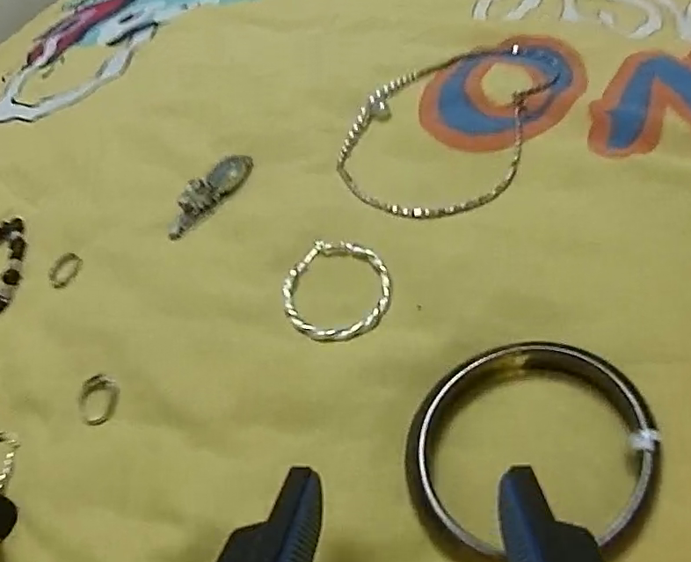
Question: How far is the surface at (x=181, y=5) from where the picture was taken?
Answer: 49.5 cm or so.

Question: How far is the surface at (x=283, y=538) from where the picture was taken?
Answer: 8.8 cm or so.

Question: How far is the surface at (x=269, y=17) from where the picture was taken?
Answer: 40.1 cm or so.

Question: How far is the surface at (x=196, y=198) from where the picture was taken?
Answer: 25.7 cm or so.

